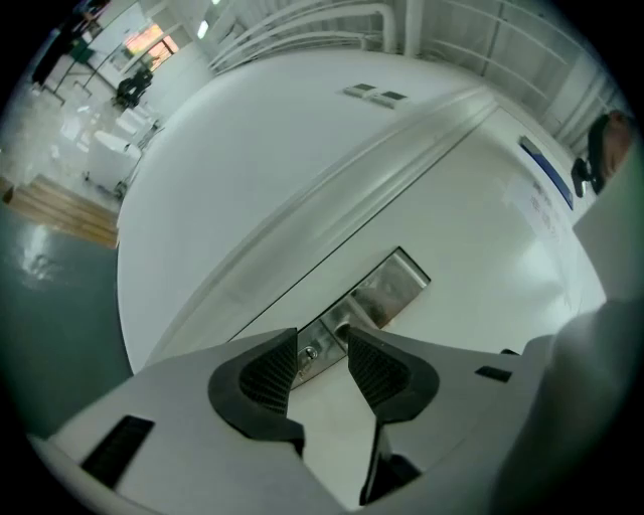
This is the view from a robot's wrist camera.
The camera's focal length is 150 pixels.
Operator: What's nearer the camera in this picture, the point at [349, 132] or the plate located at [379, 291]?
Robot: Going with the plate located at [379, 291].
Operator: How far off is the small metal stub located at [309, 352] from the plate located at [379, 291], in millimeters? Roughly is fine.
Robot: Close to 133 mm.
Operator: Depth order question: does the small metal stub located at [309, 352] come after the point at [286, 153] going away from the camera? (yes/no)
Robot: no
